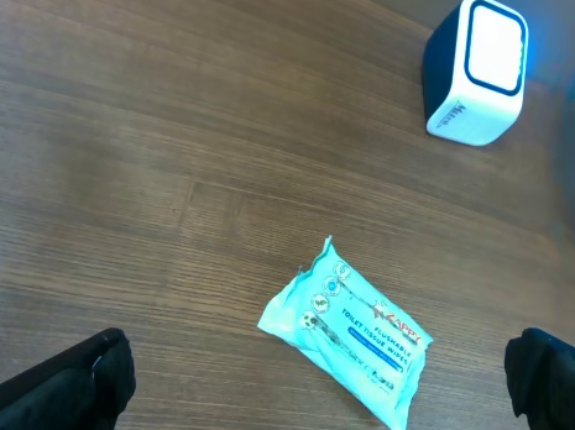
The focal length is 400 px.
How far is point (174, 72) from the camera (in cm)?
33.2
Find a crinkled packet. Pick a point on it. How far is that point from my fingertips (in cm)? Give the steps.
Where the fingertips would meet: at (322, 350), depth ≈ 9.5 cm
Crinkled packet: at (329, 313), depth ≈ 28.0 cm
Ahead = object depth − fingertip depth = 28.0 − 9.5 = 18.5 cm
Right of the fingertips ≈ 0.3 cm
Down from the fingertips ≈ 3.9 cm
Distance = √(ahead² + right² + down²) = √(18.5² + 0.3² + 3.9²) = 18.9 cm
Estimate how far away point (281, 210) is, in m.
0.33
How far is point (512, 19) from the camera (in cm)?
40.4
